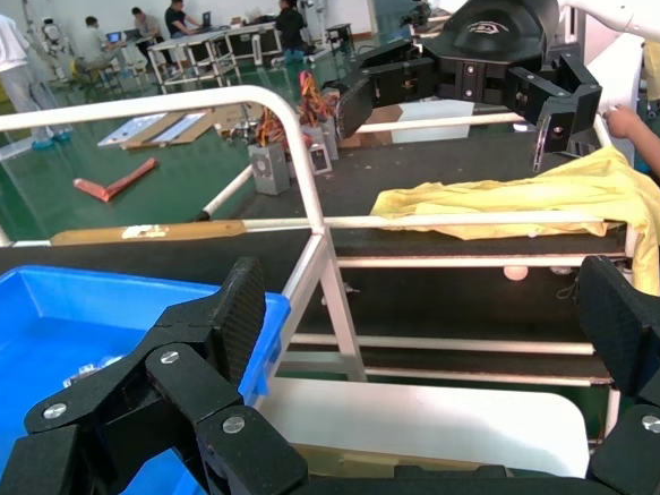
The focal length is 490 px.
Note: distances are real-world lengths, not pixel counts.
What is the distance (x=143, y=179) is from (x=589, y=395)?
12.666ft

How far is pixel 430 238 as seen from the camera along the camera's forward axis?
1.153 metres

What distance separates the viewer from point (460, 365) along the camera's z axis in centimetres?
127.7

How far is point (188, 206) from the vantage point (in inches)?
149.93

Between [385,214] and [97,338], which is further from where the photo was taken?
[385,214]

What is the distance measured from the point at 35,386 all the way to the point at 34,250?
1.538 ft

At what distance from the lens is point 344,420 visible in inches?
29.44

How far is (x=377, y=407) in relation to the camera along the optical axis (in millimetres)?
759

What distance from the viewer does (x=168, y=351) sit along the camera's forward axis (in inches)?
4.45

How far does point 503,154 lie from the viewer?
142.2 cm

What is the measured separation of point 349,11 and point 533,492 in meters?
6.880

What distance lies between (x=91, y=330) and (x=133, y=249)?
0.272 meters

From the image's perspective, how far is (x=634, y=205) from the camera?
3.066 feet

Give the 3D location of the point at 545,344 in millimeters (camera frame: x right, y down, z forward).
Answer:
(566, 257, 1236)

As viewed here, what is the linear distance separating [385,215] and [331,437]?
1.890ft

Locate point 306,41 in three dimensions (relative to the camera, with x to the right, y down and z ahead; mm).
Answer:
(-288, -2658, 6416)

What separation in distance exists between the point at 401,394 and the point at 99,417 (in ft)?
2.355

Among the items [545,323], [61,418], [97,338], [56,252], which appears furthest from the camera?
[545,323]

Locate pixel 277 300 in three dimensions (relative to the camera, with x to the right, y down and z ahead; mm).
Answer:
(-55, 59, 555)

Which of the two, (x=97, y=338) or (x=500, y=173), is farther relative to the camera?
(x=500, y=173)

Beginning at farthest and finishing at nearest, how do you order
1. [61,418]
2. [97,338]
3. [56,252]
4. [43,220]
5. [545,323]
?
[43,220] > [545,323] > [56,252] > [97,338] > [61,418]

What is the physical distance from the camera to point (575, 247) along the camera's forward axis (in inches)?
39.90

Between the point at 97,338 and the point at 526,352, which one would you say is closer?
the point at 97,338
